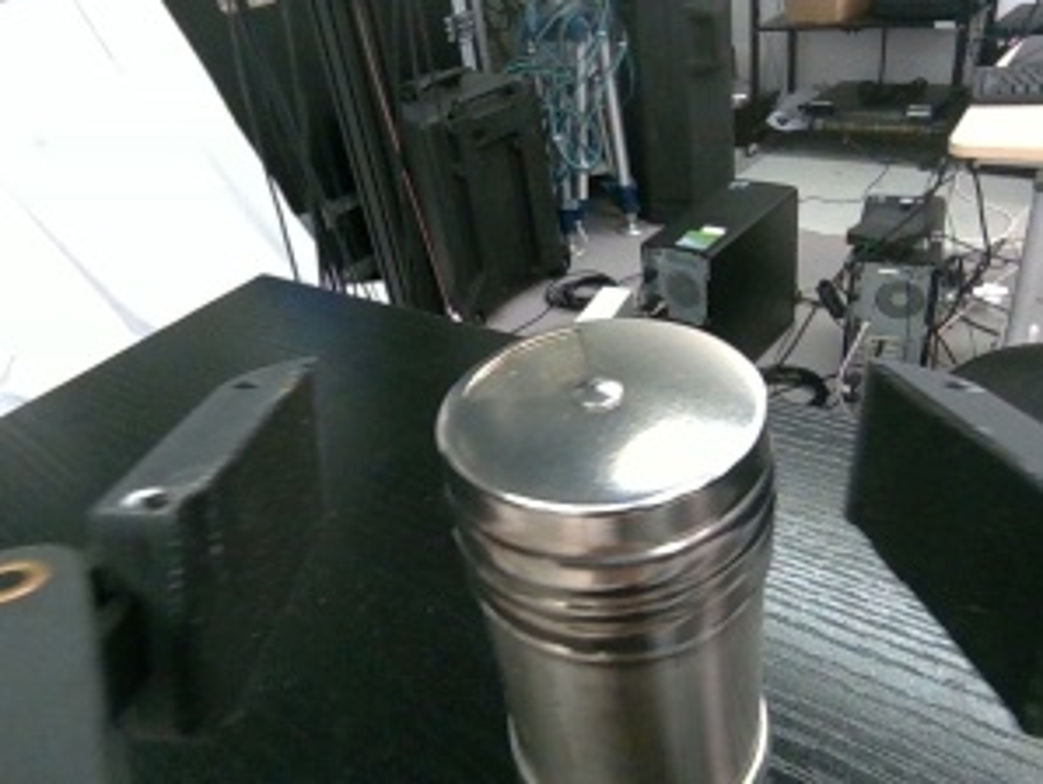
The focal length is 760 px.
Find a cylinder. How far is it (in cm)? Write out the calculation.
Position in the image: (603, 442)
Opposite edges: (463, 551), (768, 551)
Apparent size = 768 - 463 = 305 px
Actual size ~ 3.7 cm
Depth = focal length * actual size / apparent size = 760 * 3.7 / 305 = 9.2 cm
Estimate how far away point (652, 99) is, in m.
2.290
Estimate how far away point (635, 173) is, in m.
2.473
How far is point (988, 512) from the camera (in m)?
0.073
